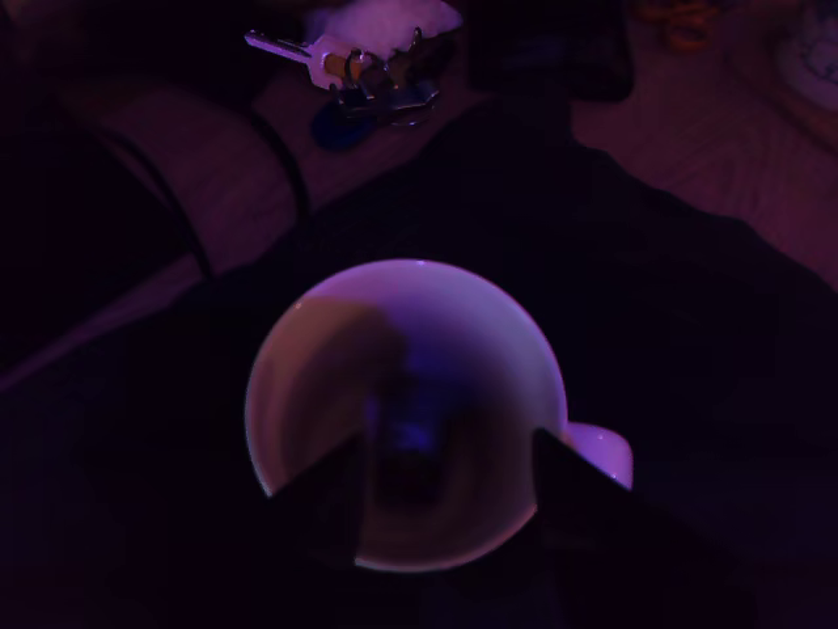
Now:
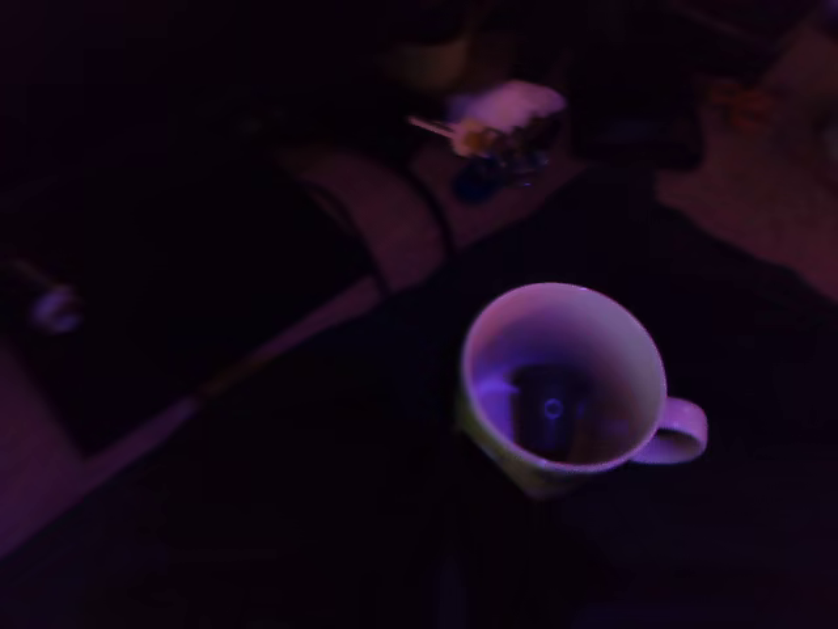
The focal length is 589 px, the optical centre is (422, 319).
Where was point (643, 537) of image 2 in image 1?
[553, 600]
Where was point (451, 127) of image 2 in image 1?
[305, 50]
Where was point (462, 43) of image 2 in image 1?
out of view
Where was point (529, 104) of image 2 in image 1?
[412, 19]
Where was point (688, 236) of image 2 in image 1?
[612, 184]
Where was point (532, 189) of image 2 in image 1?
[417, 130]
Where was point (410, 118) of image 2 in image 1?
[248, 37]
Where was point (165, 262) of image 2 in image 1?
out of view
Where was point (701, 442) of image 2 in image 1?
[619, 480]
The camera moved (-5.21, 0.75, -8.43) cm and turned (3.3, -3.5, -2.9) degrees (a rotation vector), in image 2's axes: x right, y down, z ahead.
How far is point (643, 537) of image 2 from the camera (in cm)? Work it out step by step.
In image 1: (553, 600)
Lens distortion: small
With the camera's turn undone = (553, 600) rotated by (-3.3, 3.5, 2.9) degrees = (580, 655)
Shift in y = 655 - 537 = 118 px
Pixels from centre = 655 - 319 = 336 px
Depth = (focal length * move down - pixels from centre * move ahead) / shift = (589 * 0.75 - 336 * (-8.43)) / 118 = (441.75 - (-2832.48)) / 118 = 3274.23 / 118 = 27.7 cm
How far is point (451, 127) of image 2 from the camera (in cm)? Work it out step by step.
In image 1: (305, 50)
Lens distortion: small
With the camera's turn undone = (305, 50) rotated by (-3.3, 3.5, 2.9) degrees = (357, 88)
Shift in x = 357 - 451 = -94 px
Pixels from centre = 357 - 422 = -65 px
Depth = (focal length * move right - pixels from centre * move ahead) / shift = (589 * (-5.21) - (-65) * (-8.43)) / (-94) = (-3068.69 - 547.95) / (-94) = -3616.64 / (-94) = 38.5 cm
